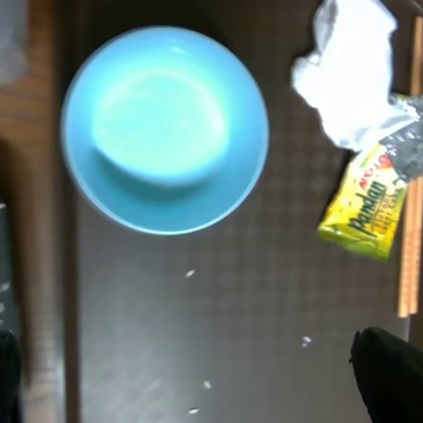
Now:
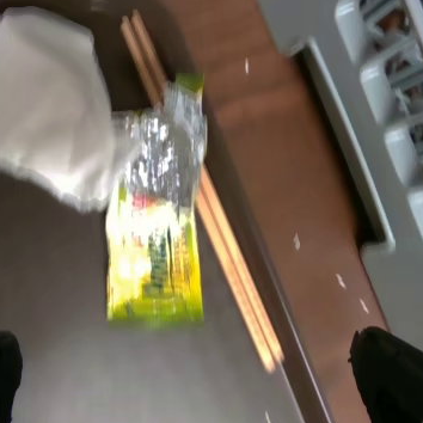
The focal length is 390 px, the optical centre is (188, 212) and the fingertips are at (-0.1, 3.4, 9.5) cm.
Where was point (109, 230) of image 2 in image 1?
[350, 168]
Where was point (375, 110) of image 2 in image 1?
out of view
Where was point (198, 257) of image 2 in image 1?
[399, 216]
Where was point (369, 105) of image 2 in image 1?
out of view
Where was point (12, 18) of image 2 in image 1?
out of view
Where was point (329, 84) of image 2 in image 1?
out of view
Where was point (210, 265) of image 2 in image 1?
[401, 225]
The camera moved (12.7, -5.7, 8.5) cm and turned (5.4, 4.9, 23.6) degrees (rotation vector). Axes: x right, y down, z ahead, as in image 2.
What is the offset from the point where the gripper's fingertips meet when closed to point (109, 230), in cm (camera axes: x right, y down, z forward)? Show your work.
In image 1: (350, 168)
Lens distortion: small
Without the rotation = (350, 168) rotated by (-5.4, -4.9, -23.6) degrees = (289, 153)
Shift in x = 289 − 109 = 180 px
Pixels from centre = 289 − 188 = 101 px
Depth = (focal length × move right − pixels from centre × move ahead) ÷ shift = (390 × 12.7 − 101 × 8.5) ÷ 180 = (4953 − 858.5) ÷ 180 = 4094.5 ÷ 180 = 22.7 cm
Right of the camera = (x − centre x) × depth ÷ focal length = (109 − 188) × 22.7 ÷ 390 = -4.6 cm
Down from the camera = (y − centre y) × depth ÷ focal length = (230 − 212) × 22.7 ÷ 390 = 1.0 cm
From the fingertips = (right, down, depth) − fingertips = (-4.6, 1.0, 22.7) − (-0.1, 3.4, 9.5) = (-4.5, -2.4, 13.2) cm
Is that point where the fingertips would close? no
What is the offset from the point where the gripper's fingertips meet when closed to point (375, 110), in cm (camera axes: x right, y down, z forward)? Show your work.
In image 1: out of view, so can't triangulate
Estimated depth ≈ 22.9 cm
Right of the camera = (x − centre x) × depth ÷ focal length = (375 − 188) × 22.9 ÷ 390 = 11.0 cm
Down from the camera = (y − centre y) × depth ÷ focal length = (110 − 212) × 22.9 ÷ 390 = -6.0 cm
From the fingertips = (right, down, depth) − fingertips = (11.0, -6.0, 22.9) − (-0.1, 3.4, 9.5) = (11.1, -9.4, 13.4) cm
Is that point where the fingertips would close? no
